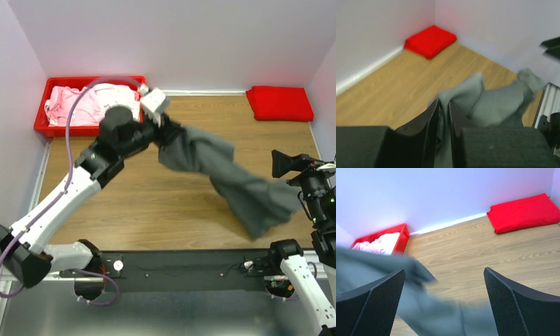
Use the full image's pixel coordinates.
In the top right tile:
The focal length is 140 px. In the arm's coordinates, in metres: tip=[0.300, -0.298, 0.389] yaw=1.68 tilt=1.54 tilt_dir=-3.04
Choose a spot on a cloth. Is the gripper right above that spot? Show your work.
Cloth: pixel (493, 101)
Spot straight below the gripper: (443, 102)
Error right in the picture ≈ 0.063 m
Error up in the picture ≈ 0.011 m
Picture right, in the arm's axes = (cos(yaw), sin(yaw)) = (cos(1.68), sin(1.68)) = (-0.109, 0.994)
Picture up, in the arm's axes = (-sin(yaw), cos(yaw)) = (-0.994, -0.109)
Move = error right * picture right + error up * picture up = 0.063 * (-0.109, 0.994) + 0.011 * (-0.994, -0.109) = (-0.018, 0.061) m
New position = tip + move = (0.300, -0.298) + (-0.018, 0.061) = (0.282, -0.237) m
Length of the move = sqrt((-0.018)^2 + 0.061^2) = 0.064 m
Lined up (within 0.02 m)? 0.064 >= 0.02, so no
